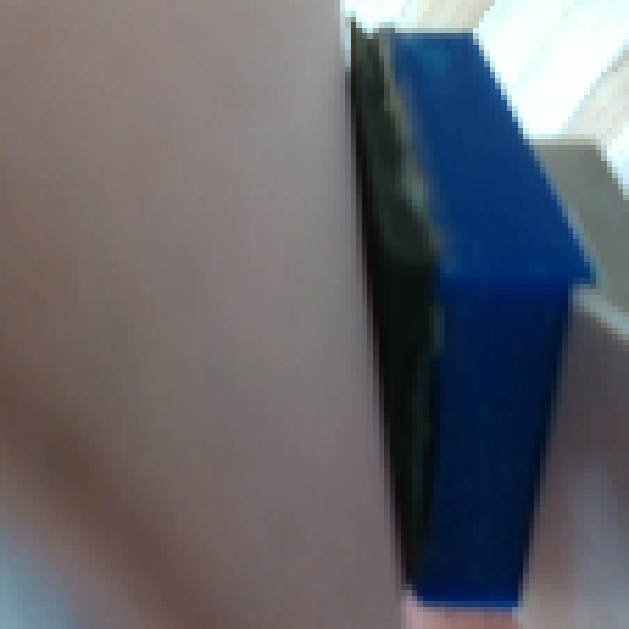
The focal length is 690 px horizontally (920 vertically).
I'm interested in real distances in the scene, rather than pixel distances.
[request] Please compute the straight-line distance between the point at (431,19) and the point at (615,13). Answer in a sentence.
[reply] I'd say 10.8 centimetres.
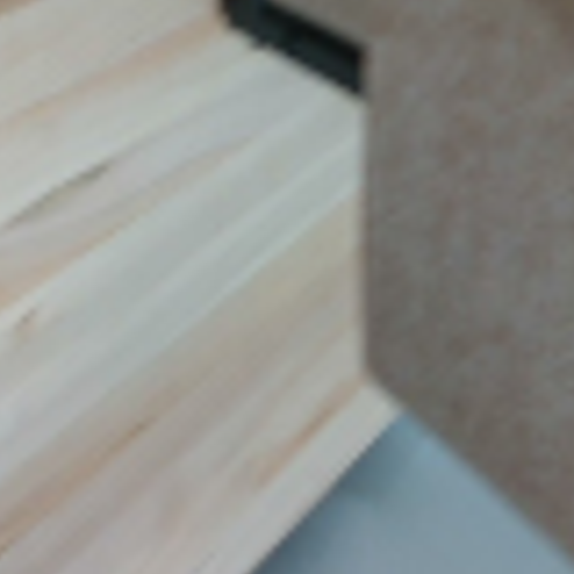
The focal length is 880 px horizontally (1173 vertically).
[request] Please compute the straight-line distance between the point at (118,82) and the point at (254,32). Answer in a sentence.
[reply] I'd say 7.6 centimetres.
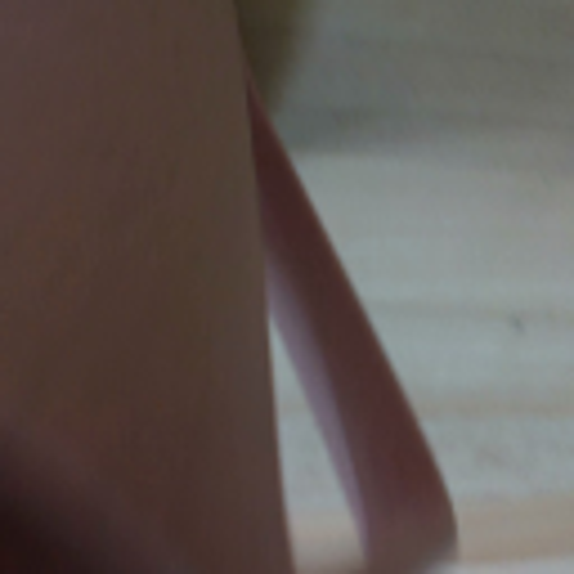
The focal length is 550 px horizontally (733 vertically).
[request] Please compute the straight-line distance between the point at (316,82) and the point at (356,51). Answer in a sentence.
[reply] I'd say 0.9 centimetres.
